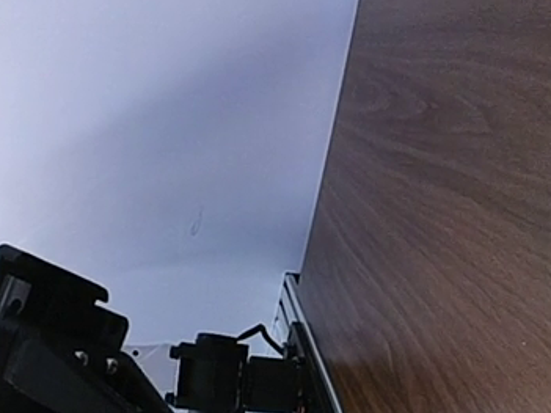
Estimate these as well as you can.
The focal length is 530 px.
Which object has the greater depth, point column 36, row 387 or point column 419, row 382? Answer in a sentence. From the camera's viewpoint, the farther of point column 36, row 387 and point column 419, row 382 is point column 419, row 382.
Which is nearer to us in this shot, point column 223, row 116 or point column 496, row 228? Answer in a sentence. Of point column 223, row 116 and point column 496, row 228, nearest the camera position is point column 496, row 228.
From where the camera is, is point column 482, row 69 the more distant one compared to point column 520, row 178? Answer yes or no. yes
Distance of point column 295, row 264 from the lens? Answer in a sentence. Along the camera's viewing axis, point column 295, row 264 is 74.3 cm out.
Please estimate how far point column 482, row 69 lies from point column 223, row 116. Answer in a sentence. Point column 482, row 69 and point column 223, row 116 sit about 40.6 cm from each other.
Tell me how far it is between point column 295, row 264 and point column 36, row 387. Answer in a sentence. Measured point to point, point column 295, row 264 and point column 36, row 387 are 60.0 cm apart.
